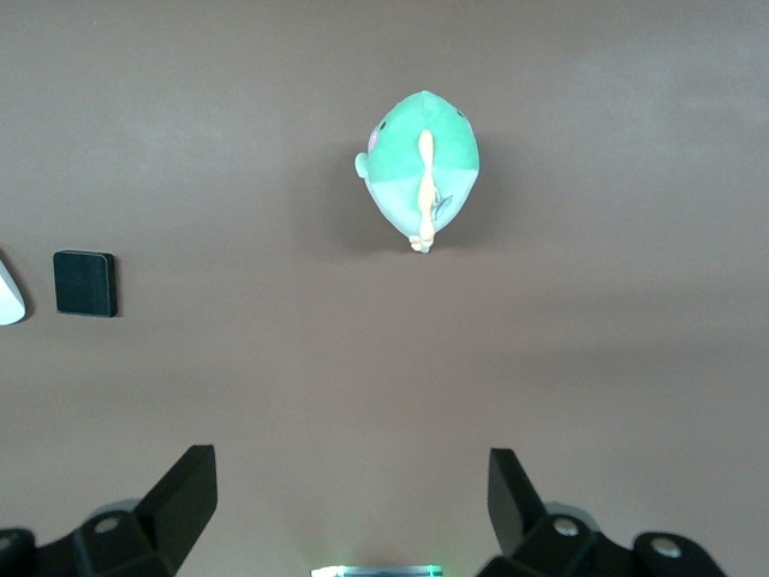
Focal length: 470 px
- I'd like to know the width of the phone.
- approx. 3.1 inches
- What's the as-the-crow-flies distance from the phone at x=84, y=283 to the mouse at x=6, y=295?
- approx. 4.4 inches
